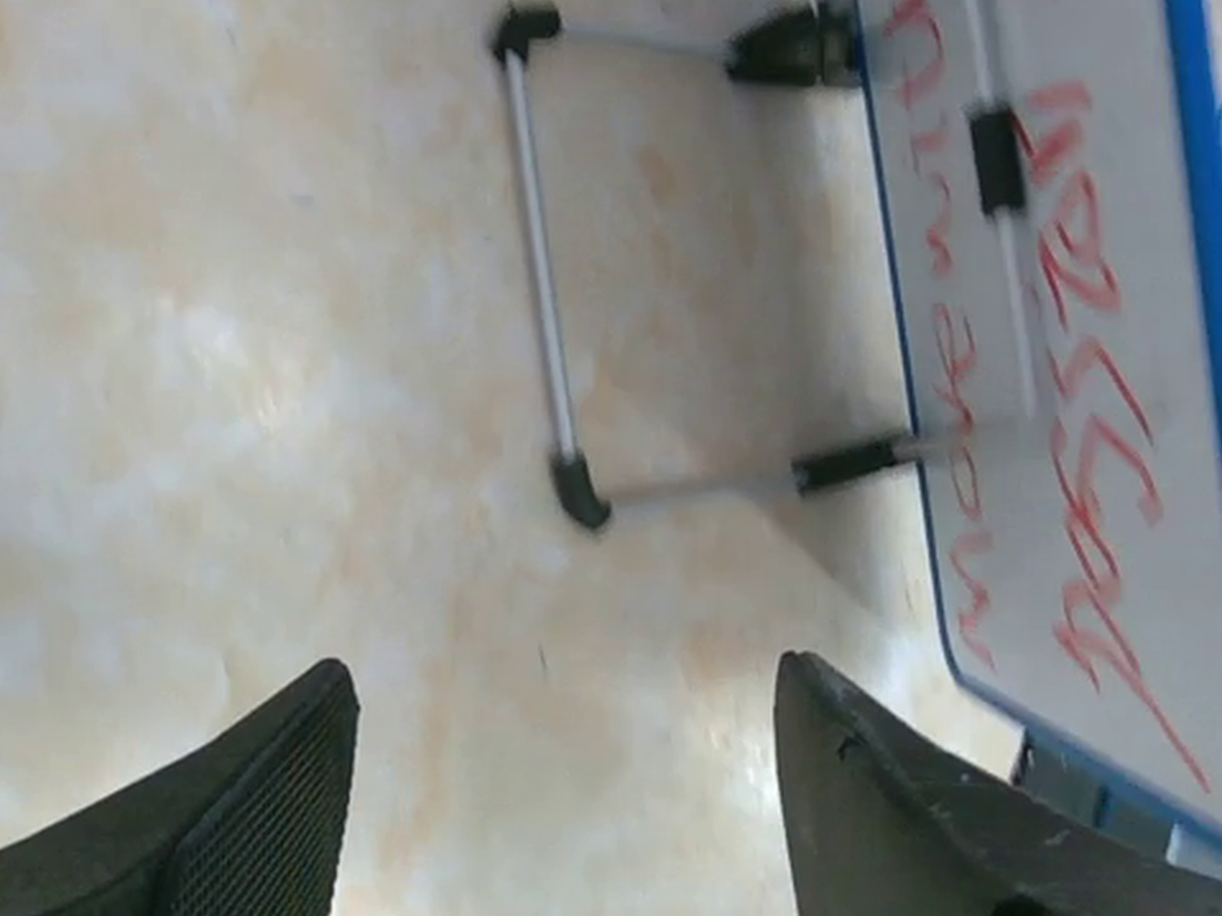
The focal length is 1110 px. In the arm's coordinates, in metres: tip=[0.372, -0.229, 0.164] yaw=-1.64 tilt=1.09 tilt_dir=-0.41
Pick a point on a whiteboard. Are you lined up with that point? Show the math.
Whiteboard: at (1146, 705)
Going straight down, the gripper lands at: (234, 674)
Offset right in the image ≈ 0.166 m
Offset up in the image ≈ -0.006 m
Image right, in the arm's axes = (cos(yaw), sin(yaw)) = (cos(-1.64), sin(-1.64)) = (-0.069, -0.998)
Image up, in the arm's axes = (-sin(yaw), cos(yaw)) = (0.998, -0.069)
Move = offset right * image right + offset up * image up = 0.166 * (-0.069, -0.998) + (-0.006) * (0.998, -0.069) = (-0.017, -0.165) m
Target = tip + move = (0.372, -0.229) + (-0.017, -0.165) = (0.355, -0.394) m
Distance to move = sqrt((-0.017)^2 + (-0.165)^2) = 0.166 m
Lined up (within 0.02 m)? 0.166 >= 0.02, so no
